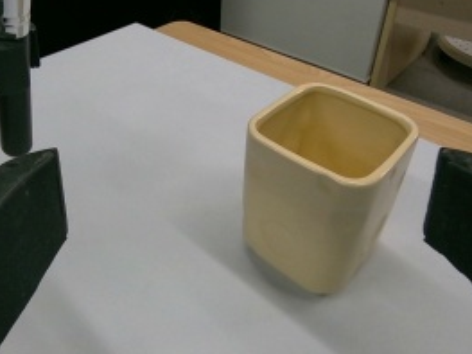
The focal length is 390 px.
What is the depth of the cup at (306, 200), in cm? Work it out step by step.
True span ≈ 12.8 cm
Edge pixels: (278, 271), (349, 92)
Span in the image = √((349 − 278)² + (271 − 92)²) = 193 px
Distance = focal length × true span ÷ span in the image = 390 × 12.8 ÷ 193 = 25.9 cm
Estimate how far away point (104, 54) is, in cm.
55.6
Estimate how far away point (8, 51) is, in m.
0.16
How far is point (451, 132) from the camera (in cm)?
42.6
